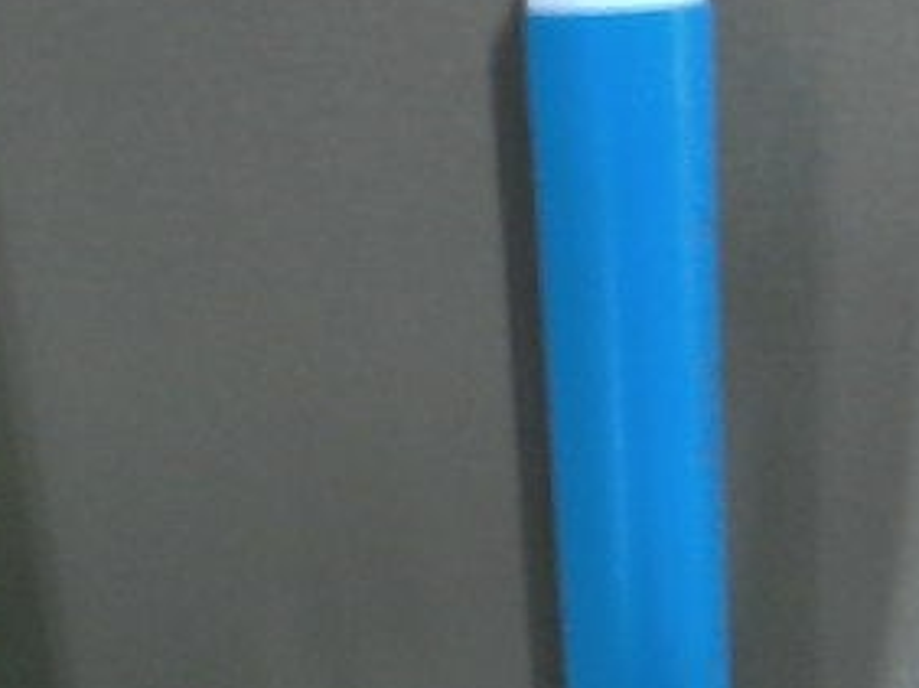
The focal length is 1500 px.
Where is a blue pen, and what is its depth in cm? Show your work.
Position in the image: (617, 17)
Opposite edges: (559, 529), (721, 525)
Size in pixels = √((721 - 559)² + (529 - 525)²) = 162 px
Real size ≈ 1.4 cm
Distance = focal length · real size / size in pixels = 1500 · 1.4 / 162 = 13.0 cm
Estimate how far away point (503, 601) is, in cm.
14.8
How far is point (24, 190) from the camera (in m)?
0.14
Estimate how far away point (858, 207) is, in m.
0.14
